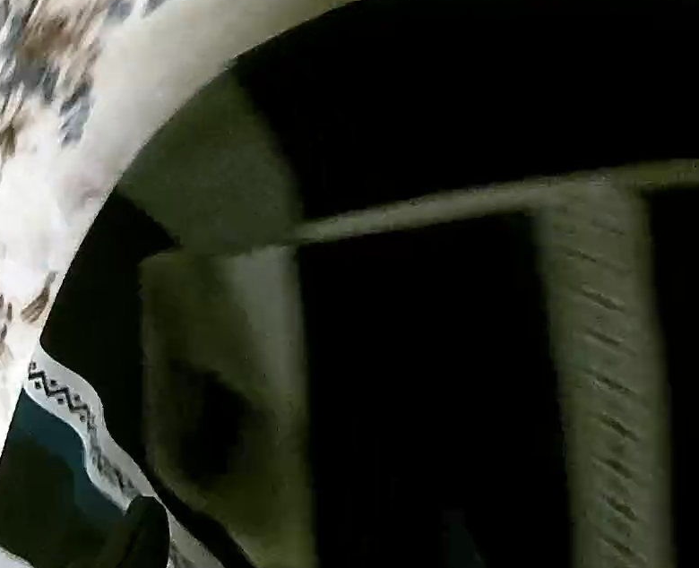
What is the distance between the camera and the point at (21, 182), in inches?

8.1 inches

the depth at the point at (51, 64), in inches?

8.4 inches

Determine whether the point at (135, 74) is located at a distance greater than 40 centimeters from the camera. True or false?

false

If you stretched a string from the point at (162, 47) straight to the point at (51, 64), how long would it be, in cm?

7.4 centimeters

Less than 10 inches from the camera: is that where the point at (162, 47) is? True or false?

true

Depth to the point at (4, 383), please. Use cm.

19.3 centimeters

